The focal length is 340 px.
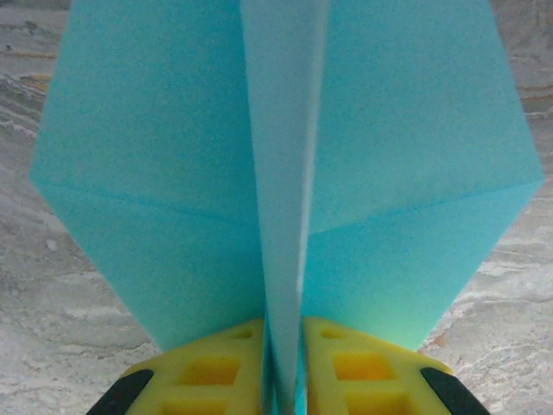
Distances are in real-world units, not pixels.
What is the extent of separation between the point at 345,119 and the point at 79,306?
8.3cm

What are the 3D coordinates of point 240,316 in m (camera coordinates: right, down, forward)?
(-0.010, 0.026, 0.083)

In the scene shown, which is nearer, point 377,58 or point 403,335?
point 377,58

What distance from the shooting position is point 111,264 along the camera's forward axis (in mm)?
72

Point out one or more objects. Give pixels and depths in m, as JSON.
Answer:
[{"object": "paper plane", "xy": [173, 173], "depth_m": 0.061}]

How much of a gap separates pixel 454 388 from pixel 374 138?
4.6 cm

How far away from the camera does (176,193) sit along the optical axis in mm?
61

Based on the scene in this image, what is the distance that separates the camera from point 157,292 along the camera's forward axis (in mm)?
77

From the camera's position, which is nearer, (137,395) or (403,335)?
(137,395)

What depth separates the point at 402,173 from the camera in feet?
0.204

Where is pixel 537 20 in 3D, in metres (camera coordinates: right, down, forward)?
(0.066, -0.048, 0.087)

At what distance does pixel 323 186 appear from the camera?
0.200ft

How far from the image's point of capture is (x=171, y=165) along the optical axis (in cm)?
6.1

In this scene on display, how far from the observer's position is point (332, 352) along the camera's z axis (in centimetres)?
7.0

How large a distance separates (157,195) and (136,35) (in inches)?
1.18

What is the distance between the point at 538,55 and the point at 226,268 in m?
0.098

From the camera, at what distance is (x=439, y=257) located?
0.238 feet
